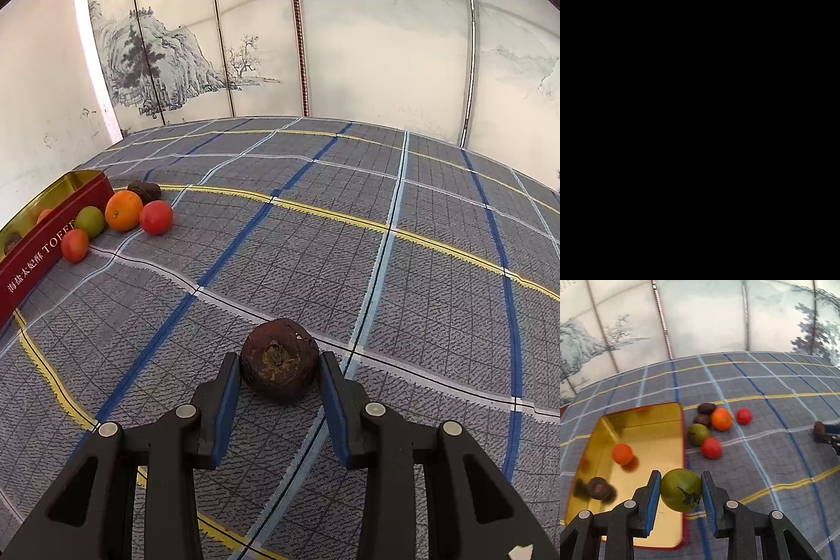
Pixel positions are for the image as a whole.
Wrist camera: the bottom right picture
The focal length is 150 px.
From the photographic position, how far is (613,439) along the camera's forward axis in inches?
11.39

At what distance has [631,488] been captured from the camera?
0.683ft

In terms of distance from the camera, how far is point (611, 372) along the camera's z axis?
41.00 inches

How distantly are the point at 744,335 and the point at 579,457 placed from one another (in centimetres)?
102.6

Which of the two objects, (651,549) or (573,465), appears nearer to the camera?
(651,549)

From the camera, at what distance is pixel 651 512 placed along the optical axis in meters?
0.068

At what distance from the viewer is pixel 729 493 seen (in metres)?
0.197

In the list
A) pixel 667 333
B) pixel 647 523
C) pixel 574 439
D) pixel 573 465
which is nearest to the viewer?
pixel 647 523

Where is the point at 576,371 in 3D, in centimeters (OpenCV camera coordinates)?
(-100.2, -44.7, 93.2)

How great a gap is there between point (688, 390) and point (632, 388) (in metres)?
0.190

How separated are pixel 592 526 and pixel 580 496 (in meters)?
0.197

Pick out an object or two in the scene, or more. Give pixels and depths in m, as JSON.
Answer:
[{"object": "dark brown fruit", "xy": [599, 488], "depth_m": 0.182}, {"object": "green tomato", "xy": [679, 489], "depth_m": 0.097}, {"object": "gold-lined red tin", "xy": [652, 428], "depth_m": 0.302}, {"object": "orange-red fruit", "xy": [622, 453], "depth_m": 0.228}, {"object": "painted folding screen", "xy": [704, 315], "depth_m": 0.739}, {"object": "green fruit", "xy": [697, 434], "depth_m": 0.248}]

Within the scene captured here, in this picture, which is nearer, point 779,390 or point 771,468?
point 771,468

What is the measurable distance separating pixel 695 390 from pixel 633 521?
1.174 feet

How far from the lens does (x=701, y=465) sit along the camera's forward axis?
23.6cm

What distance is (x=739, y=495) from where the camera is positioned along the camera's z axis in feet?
0.630

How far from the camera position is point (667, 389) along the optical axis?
0.413m

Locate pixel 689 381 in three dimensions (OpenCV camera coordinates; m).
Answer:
(-0.028, -0.110, 0.430)
